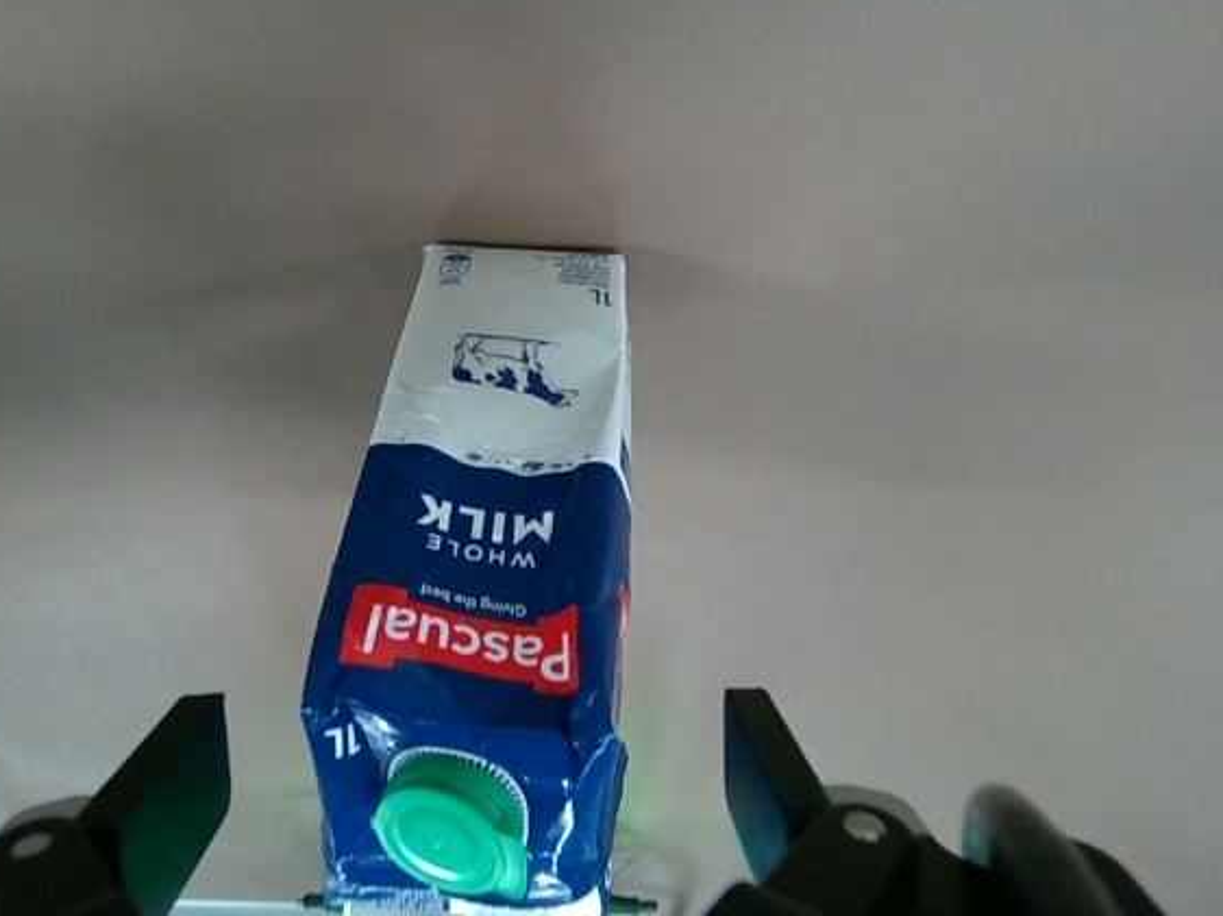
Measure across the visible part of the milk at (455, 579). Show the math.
Physical span: about 7.6 cm
Edges: (330, 577), (630, 583)
Span in the image = sqrt((630 - 330)^2 + (583 - 577)^2) = 300 px
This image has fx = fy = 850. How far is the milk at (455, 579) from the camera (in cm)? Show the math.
Distance from the camera = focal length * physical span / span in the image = 850 * 7.6 / 300 = 21.5 cm
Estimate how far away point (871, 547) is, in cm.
41.2
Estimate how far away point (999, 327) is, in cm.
33.1
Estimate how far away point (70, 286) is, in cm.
34.0
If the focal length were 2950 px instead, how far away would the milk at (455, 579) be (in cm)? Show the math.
Distance from the camera = focal length * physical span / span in the image = 2950 * 7.6 / 300 = 74.7 cm
